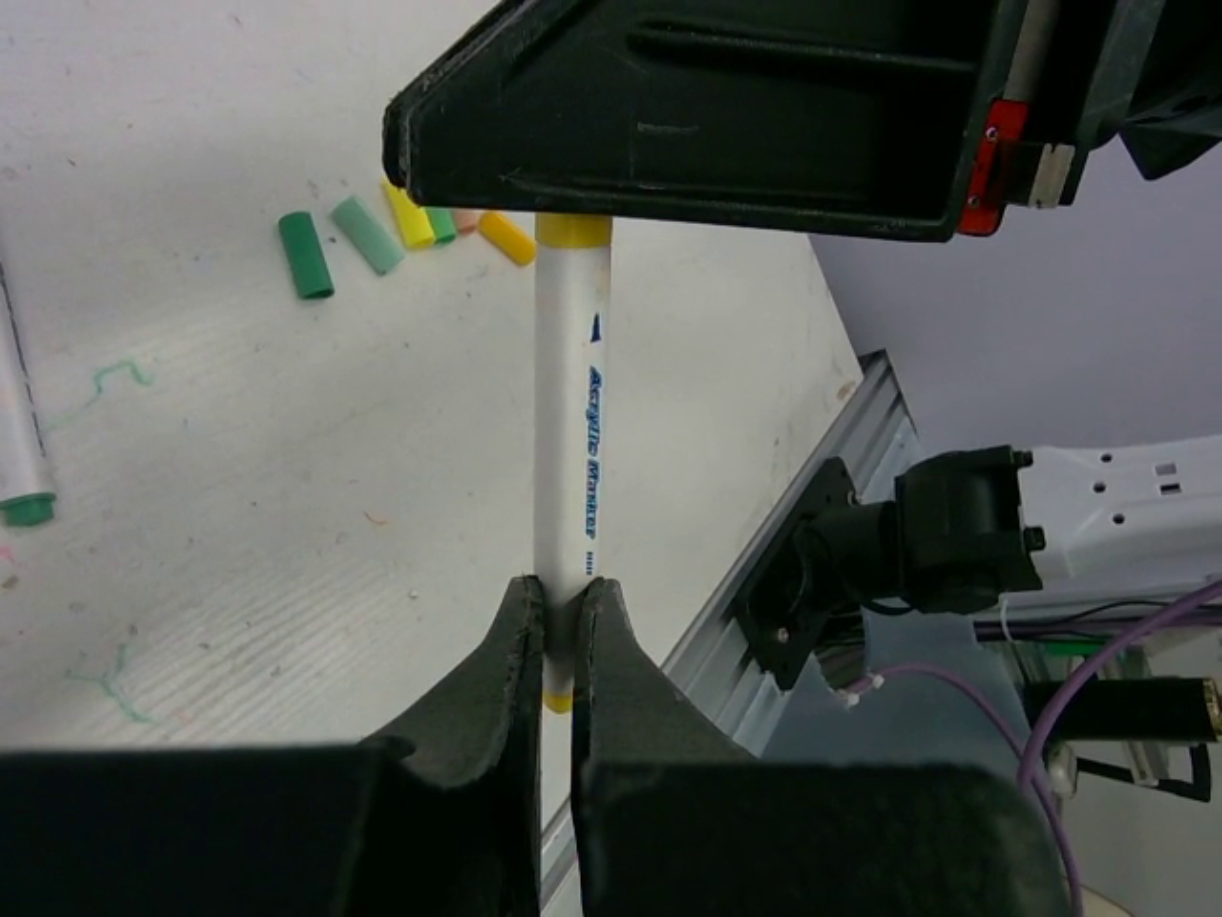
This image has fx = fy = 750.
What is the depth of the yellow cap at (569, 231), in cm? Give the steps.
Actual span ≈ 1.3 cm
Edges: (537, 231), (611, 231)
Apparent span = 611 - 537 = 74 px
Distance from the camera = focal length · actual span / apparent span = 750 · 1.3 / 74 = 13.2 cm
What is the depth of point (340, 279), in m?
0.29
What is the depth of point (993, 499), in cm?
40.7
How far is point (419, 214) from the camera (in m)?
0.31
